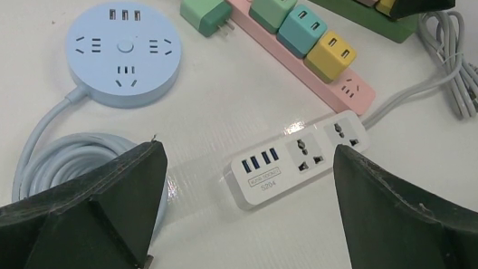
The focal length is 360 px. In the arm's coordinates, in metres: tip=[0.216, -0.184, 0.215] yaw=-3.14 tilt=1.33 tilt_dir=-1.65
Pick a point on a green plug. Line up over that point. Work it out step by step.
Green plug: at (205, 11)
Where the gripper would land: (189, 216)
Error right in the picture: about -0.005 m (as if seen from straight overhead; perspective puts the point's pixel right of the landing spot)
Error up in the picture: about 0.215 m
Picture right, in the arm's axes = (cos(yaw), sin(yaw)) = (cos(-3.14), sin(-3.14)) = (-1.000, -0.002)
Picture up, in the arm's axes = (-sin(yaw), cos(yaw)) = (0.002, -1.000)
Move = error right * picture right + error up * picture up = -0.005 * (-1.000, -0.002) + 0.215 * (0.002, -1.000) = (0.005, -0.215) m
New position = tip + move = (0.216, -0.184) + (0.005, -0.215) = (0.221, -0.399) m
Length of the move = sqrt(0.005^2 + (-0.215)^2) = 0.215 m
Lined up already (within 0.02 m)? 0.215 >= 0.02, so no
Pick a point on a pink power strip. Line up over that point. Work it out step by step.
Pink power strip: at (348, 92)
Where the gripper would land: (189, 216)
Error right in the picture: about 0.165 m
Error up in the picture: about 0.141 m
Picture right, in the arm's axes = (cos(yaw), sin(yaw)) = (cos(-3.14), sin(-3.14)) = (-1.000, -0.002)
Picture up, in the arm's axes = (-sin(yaw), cos(yaw)) = (0.002, -1.000)
Move = error right * picture right + error up * picture up = 0.165 * (-1.000, -0.002) + 0.141 * (0.002, -1.000) = (-0.165, -0.141) m
New position = tip + move = (0.216, -0.184) + (-0.165, -0.141) = (0.051, -0.325) m
Length of the move = sqrt((-0.165)^2 + (-0.141)^2) = 0.217 m
Lined up already (within 0.02 m)? 0.217 >= 0.02, so no
